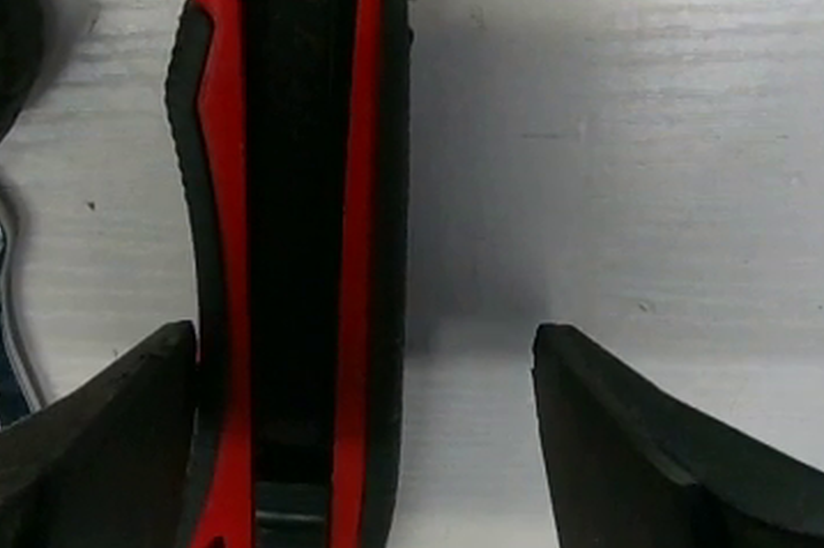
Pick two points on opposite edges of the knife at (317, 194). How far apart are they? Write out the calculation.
Physical size ≈ 3.0 cm
Edge pixels: (185, 192), (409, 196)
Apparent size = √((409 − 185)² + (196 − 192)²) = 224 px
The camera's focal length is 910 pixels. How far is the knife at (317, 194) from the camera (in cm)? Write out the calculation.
Depth = focal length × physical size / apparent size = 910 × 3.0 / 224 = 12.2 cm
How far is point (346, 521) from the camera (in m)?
0.15
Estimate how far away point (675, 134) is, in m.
0.13
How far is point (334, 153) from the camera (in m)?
0.12
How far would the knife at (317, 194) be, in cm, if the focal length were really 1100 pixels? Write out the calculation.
Depth = focal length × physical size / apparent size = 1100 × 3.0 / 224 = 14.7 cm
